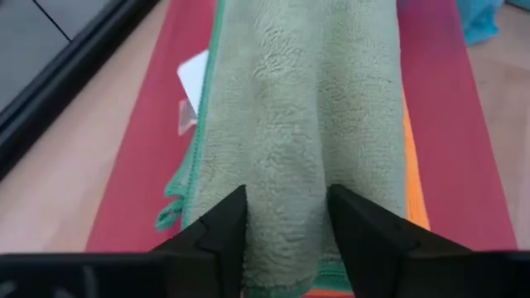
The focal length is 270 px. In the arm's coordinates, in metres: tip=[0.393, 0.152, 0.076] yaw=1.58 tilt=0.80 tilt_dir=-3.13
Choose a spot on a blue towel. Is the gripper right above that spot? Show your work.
Blue towel: at (481, 21)
Where the gripper would land: (291, 198)
Error right in the image ≈ 0.181 m
Error up in the image ≈ 0.178 m
Image right, in the arm's axes = (cos(yaw), sin(yaw)) = (cos(1.58), sin(1.58)) = (-0.009, 1.000)
Image up, in the arm's axes = (-sin(yaw), cos(yaw)) = (-1.000, -0.009)
Move = error right × image right + error up × image up = 0.181 × (-0.009, 1.000) + 0.178 × (-1.000, -0.009) = (-0.180, 0.179) m
Target = tip + move = (0.393, 0.152) + (-0.180, 0.179) = (0.213, 0.331) m
Distance to move = √((-0.180)² + 0.179²) = 0.254 m
Lined up (within 0.02 m)? 0.254 ≥ 0.02, so no
